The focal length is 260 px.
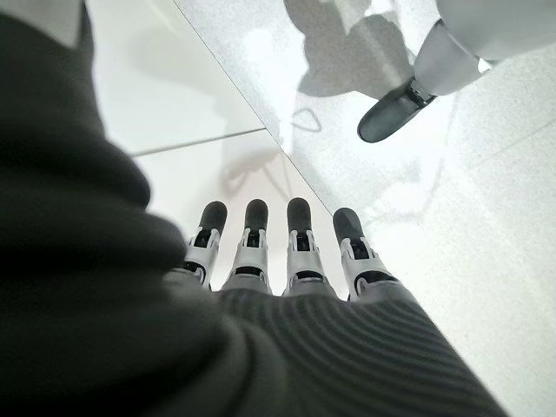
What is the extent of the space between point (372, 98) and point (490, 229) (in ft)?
1.108

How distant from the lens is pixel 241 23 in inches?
19.82

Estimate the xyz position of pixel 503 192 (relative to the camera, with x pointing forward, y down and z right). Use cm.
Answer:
(46.7, -3.3, 45.1)

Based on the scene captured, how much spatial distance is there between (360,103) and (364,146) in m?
0.080

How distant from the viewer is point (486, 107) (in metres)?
0.438

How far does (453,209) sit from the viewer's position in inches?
19.64

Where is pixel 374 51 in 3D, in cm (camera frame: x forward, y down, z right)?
(45.9, -28.3, 21.1)

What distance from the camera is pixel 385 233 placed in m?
0.547

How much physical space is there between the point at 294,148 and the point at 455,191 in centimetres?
31.7

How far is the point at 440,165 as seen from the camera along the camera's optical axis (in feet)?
1.586

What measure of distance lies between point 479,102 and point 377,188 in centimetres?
21.5

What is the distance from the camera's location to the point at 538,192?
1.480 feet

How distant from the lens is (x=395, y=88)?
1.527 feet

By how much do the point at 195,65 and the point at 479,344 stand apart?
790mm

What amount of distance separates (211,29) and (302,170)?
33.9cm

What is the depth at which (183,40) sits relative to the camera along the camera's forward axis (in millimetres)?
384

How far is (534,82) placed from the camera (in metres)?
0.408

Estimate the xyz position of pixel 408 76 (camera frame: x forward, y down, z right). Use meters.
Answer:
(0.455, -0.236, 0.269)
